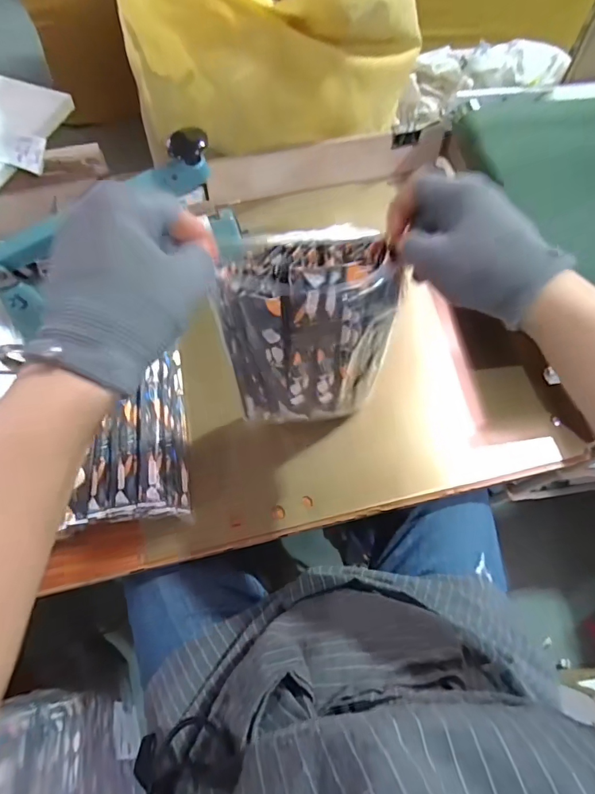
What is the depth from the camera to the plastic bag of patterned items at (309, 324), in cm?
39.0
